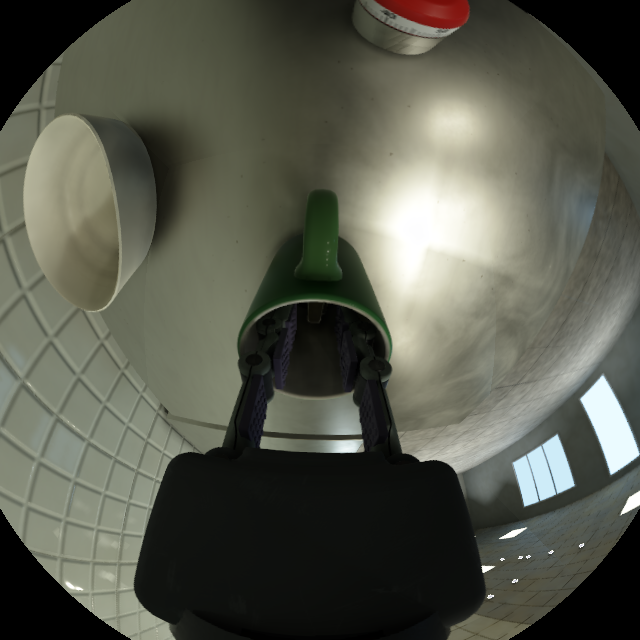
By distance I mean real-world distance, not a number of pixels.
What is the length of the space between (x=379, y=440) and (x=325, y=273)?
0.224 ft

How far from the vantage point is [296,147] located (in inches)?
4.77

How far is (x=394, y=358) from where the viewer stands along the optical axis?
256 mm

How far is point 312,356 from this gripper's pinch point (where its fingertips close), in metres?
0.029

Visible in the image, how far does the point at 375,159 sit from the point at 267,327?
0.135 metres

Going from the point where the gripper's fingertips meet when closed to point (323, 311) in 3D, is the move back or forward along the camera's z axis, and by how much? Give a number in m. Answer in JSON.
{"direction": "forward", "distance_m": 0.050}

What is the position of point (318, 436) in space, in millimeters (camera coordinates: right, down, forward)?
(-4, 313, 545)

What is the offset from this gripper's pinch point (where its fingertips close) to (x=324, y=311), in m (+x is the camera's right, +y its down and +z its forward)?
(0.006, -0.014, 0.050)

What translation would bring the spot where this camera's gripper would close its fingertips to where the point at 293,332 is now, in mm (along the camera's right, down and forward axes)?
(-14, 2, 2)

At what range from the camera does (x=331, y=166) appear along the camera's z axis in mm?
130

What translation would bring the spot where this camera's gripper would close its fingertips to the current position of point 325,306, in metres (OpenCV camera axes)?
(0.007, -0.018, 0.045)

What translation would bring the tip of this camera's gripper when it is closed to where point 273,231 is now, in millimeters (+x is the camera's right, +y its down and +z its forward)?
(-33, -75, 22)

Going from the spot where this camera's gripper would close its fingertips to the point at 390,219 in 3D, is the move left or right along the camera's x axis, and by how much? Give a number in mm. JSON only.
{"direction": "right", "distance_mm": 57}

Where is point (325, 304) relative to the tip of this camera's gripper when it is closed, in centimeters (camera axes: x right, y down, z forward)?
(0.7, -1.9, 4.4)

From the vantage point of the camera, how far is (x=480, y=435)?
9.388 feet

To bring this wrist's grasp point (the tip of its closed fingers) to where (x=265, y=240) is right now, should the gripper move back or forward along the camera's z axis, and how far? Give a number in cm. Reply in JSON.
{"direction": "forward", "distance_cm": 2.7}

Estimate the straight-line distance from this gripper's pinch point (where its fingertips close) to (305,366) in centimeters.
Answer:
3.0

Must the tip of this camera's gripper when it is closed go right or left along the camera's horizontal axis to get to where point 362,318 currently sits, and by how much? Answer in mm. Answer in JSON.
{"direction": "right", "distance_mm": 33}

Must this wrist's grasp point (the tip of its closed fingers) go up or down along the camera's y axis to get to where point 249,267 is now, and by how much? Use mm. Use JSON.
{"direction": "up", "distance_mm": 51}
